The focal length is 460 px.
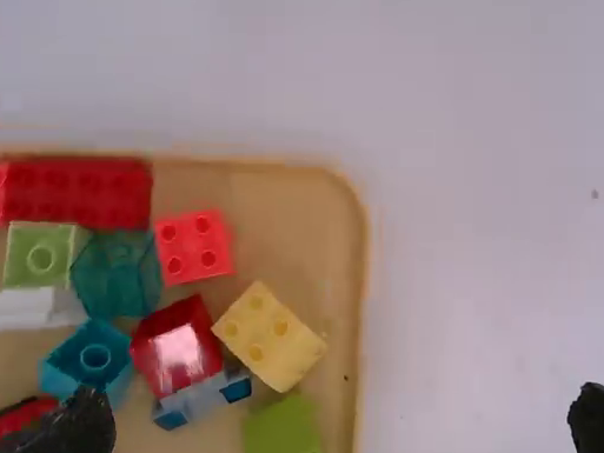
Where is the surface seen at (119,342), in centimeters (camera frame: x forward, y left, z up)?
(22.3, 8.7, -5.6)

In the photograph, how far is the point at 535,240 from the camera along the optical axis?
228 millimetres

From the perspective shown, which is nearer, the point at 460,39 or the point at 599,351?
the point at 599,351

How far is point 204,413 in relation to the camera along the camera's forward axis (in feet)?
0.725

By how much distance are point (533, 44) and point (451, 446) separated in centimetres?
21.5

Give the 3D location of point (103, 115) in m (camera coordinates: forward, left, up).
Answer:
(0.257, 0.107, 0.059)

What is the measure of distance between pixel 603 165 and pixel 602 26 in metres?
0.076

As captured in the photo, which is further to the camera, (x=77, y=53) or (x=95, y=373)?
(x=77, y=53)

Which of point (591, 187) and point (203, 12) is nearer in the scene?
point (591, 187)

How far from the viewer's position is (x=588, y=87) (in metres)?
0.236

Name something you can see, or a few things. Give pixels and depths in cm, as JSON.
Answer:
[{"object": "green block", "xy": [285, 445], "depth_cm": 20.0}, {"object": "pale yellow brick", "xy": [270, 335], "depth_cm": 21.5}, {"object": "teal block", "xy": [93, 357], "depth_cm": 21.8}, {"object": "small red brick", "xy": [193, 247], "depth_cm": 22.3}, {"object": "red block", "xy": [176, 346], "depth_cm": 21.1}]

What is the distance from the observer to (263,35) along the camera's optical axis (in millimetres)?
255

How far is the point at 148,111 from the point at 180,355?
0.131 m

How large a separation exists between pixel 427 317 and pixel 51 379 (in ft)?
0.590

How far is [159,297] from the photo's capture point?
235 millimetres

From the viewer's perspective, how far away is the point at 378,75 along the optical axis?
246mm

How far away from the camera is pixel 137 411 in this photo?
0.235 meters

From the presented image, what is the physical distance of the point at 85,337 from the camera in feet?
0.724
